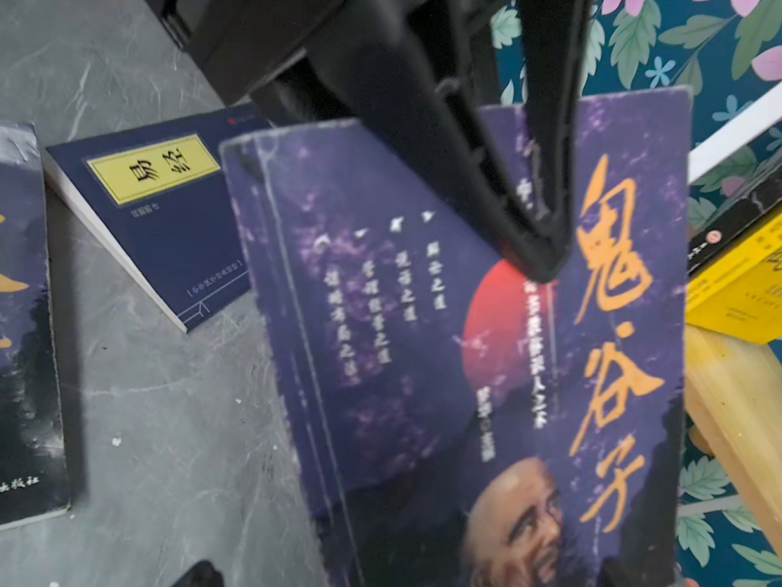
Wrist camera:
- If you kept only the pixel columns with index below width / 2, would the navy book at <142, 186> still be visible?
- yes
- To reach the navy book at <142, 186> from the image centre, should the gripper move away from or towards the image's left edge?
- towards
